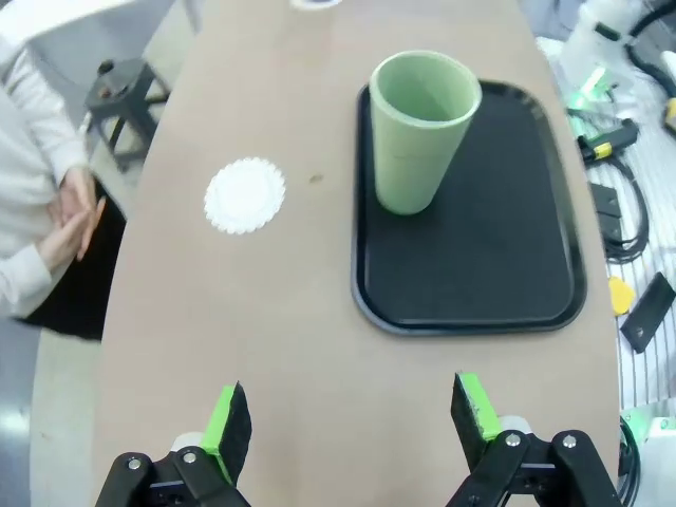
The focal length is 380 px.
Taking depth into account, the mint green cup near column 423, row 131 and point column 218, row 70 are 0.40 m apart.
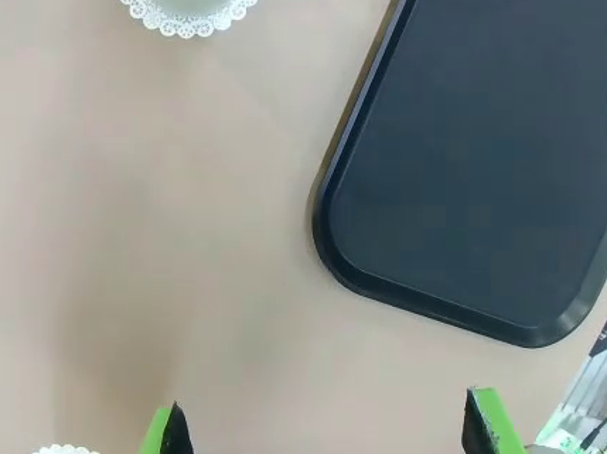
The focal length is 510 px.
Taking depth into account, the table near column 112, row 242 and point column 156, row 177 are 0.05 m apart.
